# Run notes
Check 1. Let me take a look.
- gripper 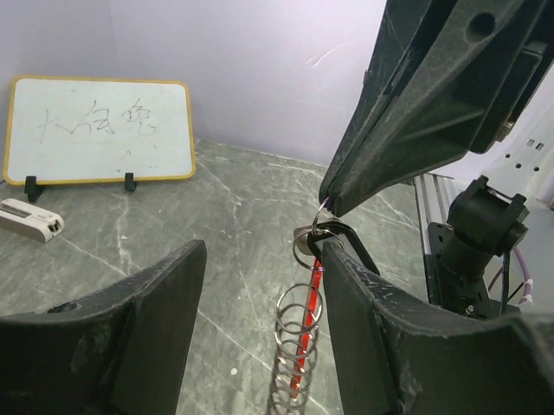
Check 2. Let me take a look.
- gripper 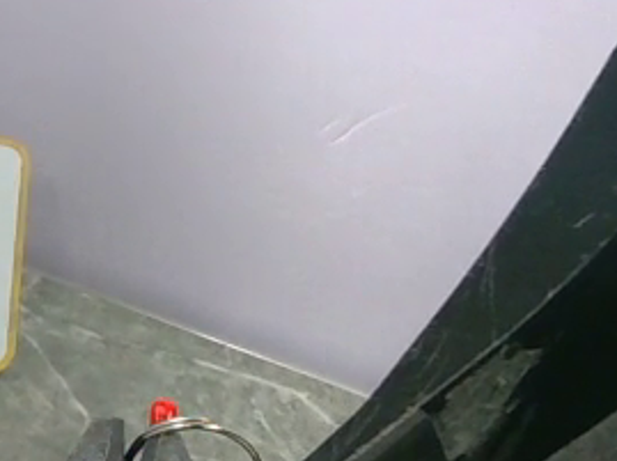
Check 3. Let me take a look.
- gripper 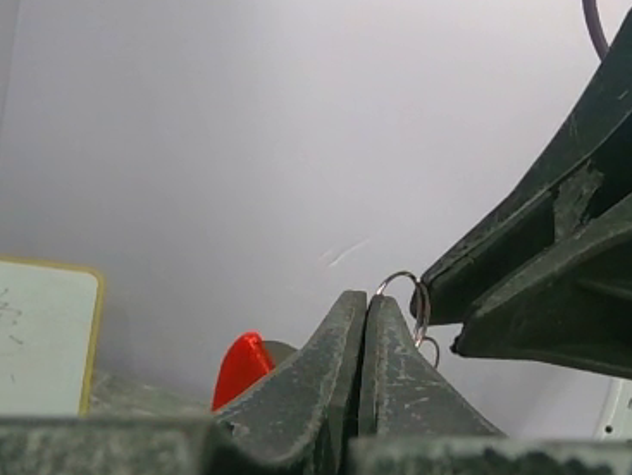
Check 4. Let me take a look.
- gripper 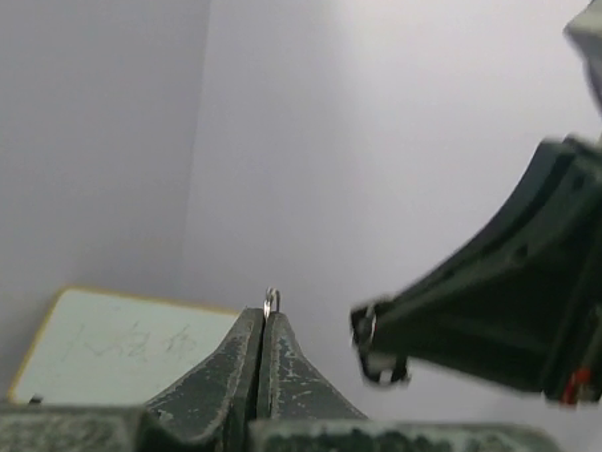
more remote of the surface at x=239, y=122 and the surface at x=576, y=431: the surface at x=239, y=122
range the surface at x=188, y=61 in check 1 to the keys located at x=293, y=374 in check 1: 66 centimeters
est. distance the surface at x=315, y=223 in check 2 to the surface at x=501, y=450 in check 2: 63 centimeters
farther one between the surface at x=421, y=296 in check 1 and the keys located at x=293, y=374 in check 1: the surface at x=421, y=296 in check 1
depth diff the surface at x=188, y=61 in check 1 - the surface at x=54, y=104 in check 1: 15 centimeters
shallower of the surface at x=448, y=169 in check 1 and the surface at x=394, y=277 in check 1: the surface at x=394, y=277 in check 1
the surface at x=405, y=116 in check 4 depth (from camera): 79 centimeters
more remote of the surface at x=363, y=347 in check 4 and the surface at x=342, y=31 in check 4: the surface at x=342, y=31 in check 4
